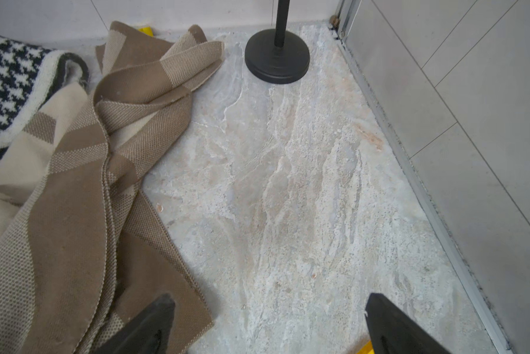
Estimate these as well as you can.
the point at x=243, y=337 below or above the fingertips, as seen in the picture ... below
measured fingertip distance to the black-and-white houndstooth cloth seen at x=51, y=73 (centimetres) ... 43.3
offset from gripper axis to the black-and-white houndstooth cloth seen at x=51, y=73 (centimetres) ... left by 32.7; up by 9.7
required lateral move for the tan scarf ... left
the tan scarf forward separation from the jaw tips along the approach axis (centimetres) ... 8.6
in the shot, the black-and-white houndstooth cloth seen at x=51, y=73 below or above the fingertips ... above
